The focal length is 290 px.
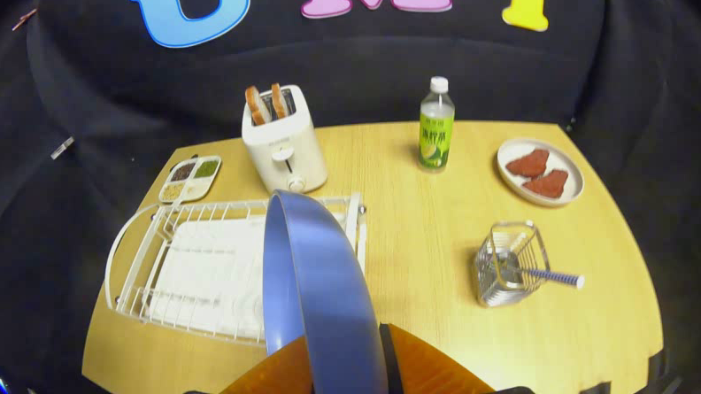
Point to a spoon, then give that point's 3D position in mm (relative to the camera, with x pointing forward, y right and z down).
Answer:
(553, 276), at (261, 232, 101)

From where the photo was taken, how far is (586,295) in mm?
324

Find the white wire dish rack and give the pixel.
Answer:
(202, 264)

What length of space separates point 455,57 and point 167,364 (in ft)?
3.104

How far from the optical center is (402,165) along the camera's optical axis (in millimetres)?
585

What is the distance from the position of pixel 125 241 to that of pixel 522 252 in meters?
0.806

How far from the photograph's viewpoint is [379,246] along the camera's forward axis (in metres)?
0.453

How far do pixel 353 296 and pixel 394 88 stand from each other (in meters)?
0.699

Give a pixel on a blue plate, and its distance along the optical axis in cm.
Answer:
(315, 282), 9.7 cm

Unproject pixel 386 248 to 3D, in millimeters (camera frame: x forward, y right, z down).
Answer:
(450, 57, 93)

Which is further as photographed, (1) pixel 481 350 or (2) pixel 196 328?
(2) pixel 196 328

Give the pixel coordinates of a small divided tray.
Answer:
(190, 178)

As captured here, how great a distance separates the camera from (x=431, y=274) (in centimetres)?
40.6

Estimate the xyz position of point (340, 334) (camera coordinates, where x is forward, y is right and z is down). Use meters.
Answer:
(0.085, -0.004, 0.051)

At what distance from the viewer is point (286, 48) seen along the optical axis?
580mm

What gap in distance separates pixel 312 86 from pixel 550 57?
0.684 metres

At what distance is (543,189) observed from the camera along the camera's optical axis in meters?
0.467

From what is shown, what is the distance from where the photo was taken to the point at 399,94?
0.702 metres

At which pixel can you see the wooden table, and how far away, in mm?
(423,274), 407 mm

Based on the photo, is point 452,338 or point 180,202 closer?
point 452,338

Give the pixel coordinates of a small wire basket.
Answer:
[510, 263]

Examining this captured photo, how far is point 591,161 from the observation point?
0.754 m

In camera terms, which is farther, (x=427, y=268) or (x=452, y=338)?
(x=427, y=268)
